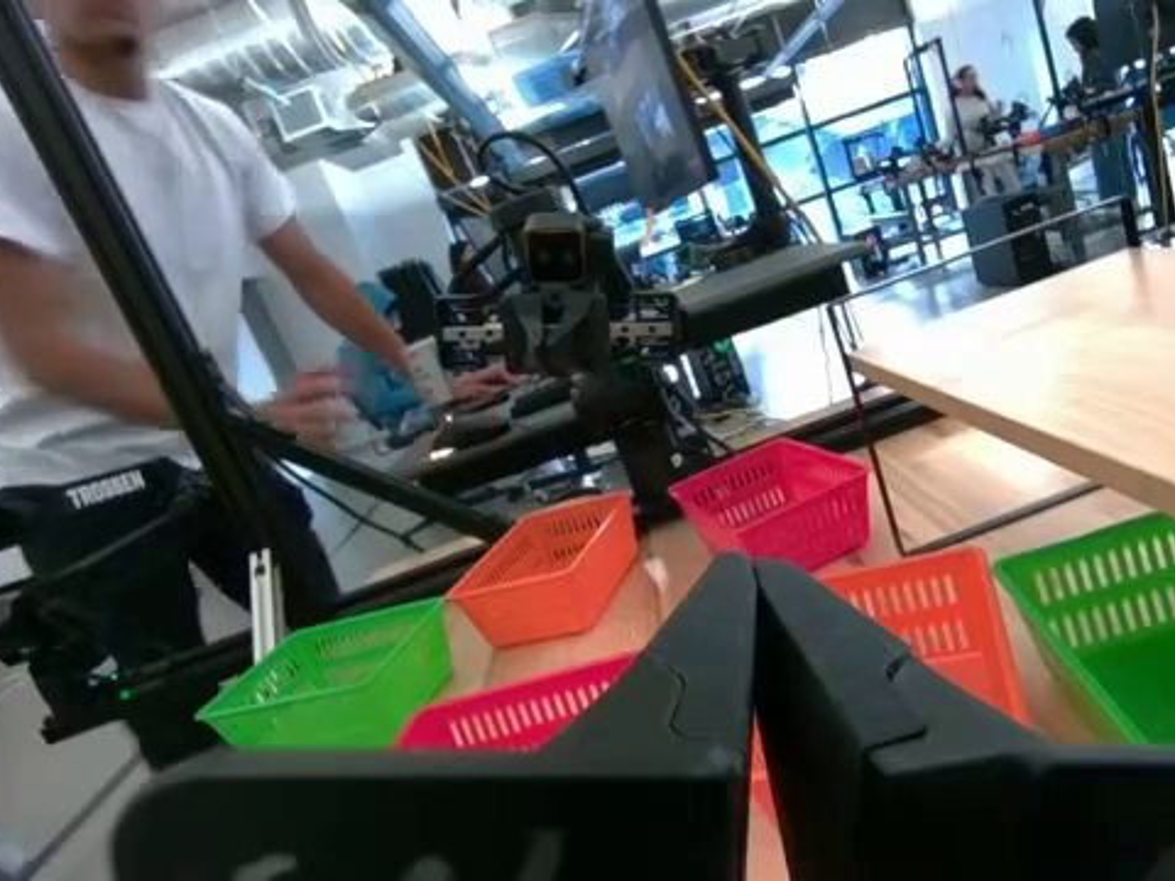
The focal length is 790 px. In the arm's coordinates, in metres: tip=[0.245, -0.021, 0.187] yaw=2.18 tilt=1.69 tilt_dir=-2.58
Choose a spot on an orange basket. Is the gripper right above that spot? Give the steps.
Orange basket: pixel (928, 595)
Spot straight below the gripper: below the picture
Offset right in the picture: about 0.068 m
Offset up in the picture: about 0.256 m
Picture right, in the arm's axes = (cos(yaw), sin(yaw)) = (cos(2.18), sin(2.18)) = (-0.572, 0.820)
Picture up, in the arm's axes = (-sin(yaw), cos(yaw)) = (-0.820, -0.572)
Move = offset right * picture right + offset up * picture up = 0.068 * (-0.572, 0.820) + 0.256 * (-0.820, -0.572) = (-0.249, -0.091) m
Target = tip + move = (0.245, -0.021) + (-0.249, -0.091) = (-0.004, -0.112) m
Distance to move = sqrt((-0.249)^2 + (-0.091)^2) = 0.265 m
Lined up (within 0.02 m)? 0.265 >= 0.02, so no
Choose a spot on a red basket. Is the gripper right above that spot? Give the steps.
Red basket: pixel (510, 718)
Spot straight below the gripper: below the picture
Offset right in the picture: about -0.160 m
Offset up in the picture: about 0.279 m
Picture right, in the arm's axes = (cos(yaw), sin(yaw)) = (cos(2.18), sin(2.18)) = (-0.572, 0.820)
Picture up, in the arm's axes = (-sin(yaw), cos(yaw)) = (-0.820, -0.572)
Move = offset right * picture right + offset up * picture up = -0.160 * (-0.572, 0.820) + 0.279 * (-0.820, -0.572) = (-0.137, -0.291) m
Target = tip + move = (0.245, -0.021) + (-0.137, -0.291) = (0.108, -0.312) m
Distance to move = sqrt((-0.137)^2 + (-0.291)^2) = 0.322 m
Lined up (within 0.02 m)? 0.322 >= 0.02, so no
